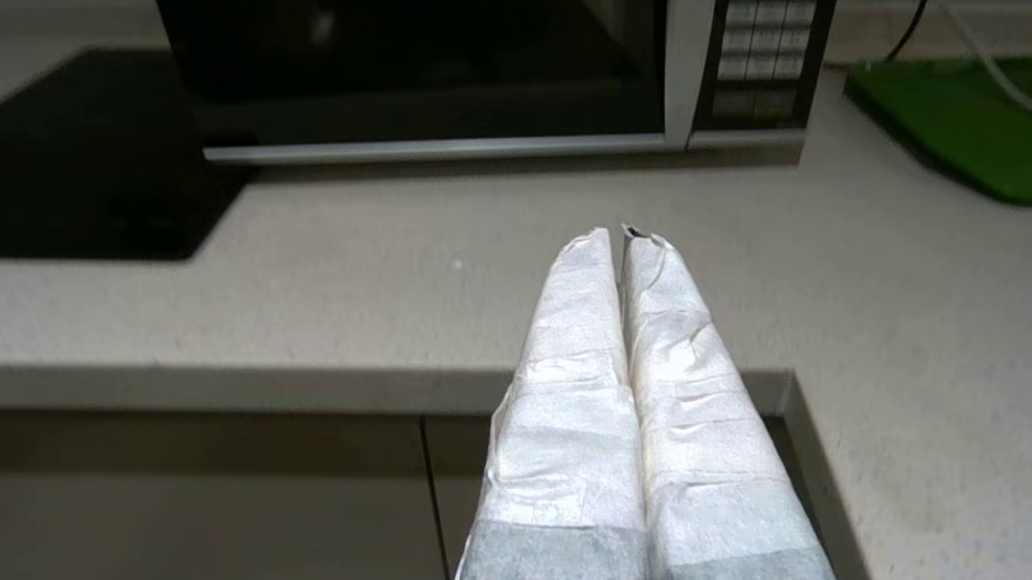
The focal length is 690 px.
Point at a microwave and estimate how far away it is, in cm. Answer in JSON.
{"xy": [396, 31], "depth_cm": 50.0}
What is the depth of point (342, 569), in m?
0.574
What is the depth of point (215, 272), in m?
0.476
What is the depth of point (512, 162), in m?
0.603
